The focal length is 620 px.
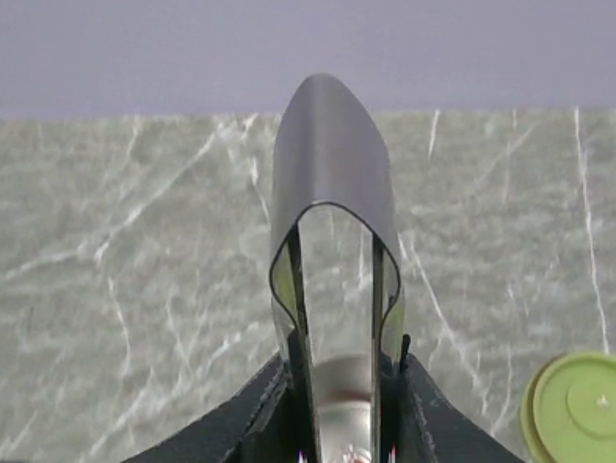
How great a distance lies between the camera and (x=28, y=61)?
0.555 m

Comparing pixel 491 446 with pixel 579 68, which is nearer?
pixel 491 446

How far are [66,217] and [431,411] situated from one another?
1.549 ft

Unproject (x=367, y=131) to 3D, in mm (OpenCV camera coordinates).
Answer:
(14, -22, 141)

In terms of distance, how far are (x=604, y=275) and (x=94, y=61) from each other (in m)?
0.470

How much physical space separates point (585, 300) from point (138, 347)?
348 millimetres

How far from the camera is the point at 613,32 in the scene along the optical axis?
1.848 feet

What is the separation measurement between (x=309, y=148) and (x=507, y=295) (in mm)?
383

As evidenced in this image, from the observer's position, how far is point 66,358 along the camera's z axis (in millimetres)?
440

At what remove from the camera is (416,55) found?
0.573 metres

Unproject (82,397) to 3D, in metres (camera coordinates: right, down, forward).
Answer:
(-0.152, 0.113, 0.422)

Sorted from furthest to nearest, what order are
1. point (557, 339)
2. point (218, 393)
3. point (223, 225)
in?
point (223, 225), point (557, 339), point (218, 393)

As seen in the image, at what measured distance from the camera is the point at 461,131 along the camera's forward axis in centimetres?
59.5

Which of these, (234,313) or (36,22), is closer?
(234,313)

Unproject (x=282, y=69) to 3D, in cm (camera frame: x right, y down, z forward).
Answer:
(-2.1, -14.5, 57.7)

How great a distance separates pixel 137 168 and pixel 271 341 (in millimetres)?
206

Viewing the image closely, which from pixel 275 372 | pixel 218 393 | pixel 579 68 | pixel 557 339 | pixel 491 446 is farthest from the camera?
pixel 579 68

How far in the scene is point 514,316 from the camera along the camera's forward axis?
46.7 centimetres

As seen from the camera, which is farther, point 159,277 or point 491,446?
point 159,277

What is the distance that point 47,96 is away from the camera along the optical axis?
1.904 ft

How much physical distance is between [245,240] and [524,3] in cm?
31.8

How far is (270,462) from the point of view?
97mm

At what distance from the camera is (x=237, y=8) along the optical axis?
530 mm
